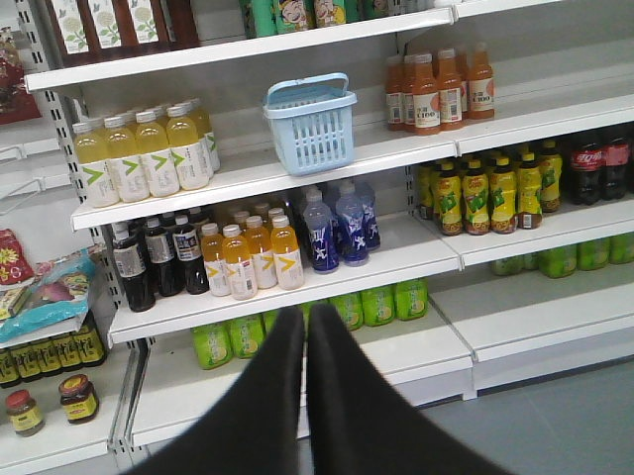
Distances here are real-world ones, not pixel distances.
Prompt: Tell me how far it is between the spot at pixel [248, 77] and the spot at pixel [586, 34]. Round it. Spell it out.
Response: one hundred two centimetres

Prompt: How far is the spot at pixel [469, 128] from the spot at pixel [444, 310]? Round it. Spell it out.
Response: fifty-five centimetres

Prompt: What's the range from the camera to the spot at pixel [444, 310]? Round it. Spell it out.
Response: one hundred forty-seven centimetres

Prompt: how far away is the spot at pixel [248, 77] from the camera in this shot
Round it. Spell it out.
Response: one hundred thirty-six centimetres

